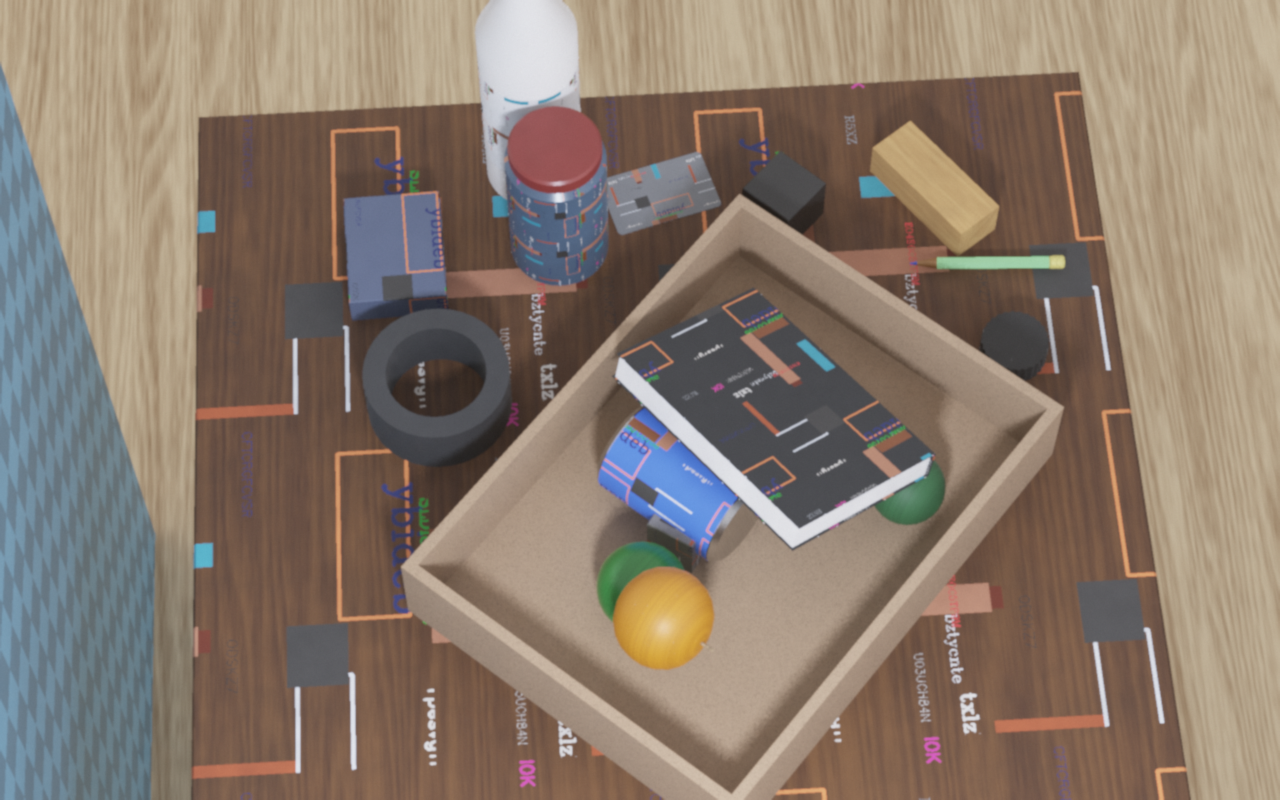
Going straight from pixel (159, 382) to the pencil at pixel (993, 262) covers 3.8ft.
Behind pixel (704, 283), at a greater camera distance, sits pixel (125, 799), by 1.6ft.
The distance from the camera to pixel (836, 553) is 7.4ft.
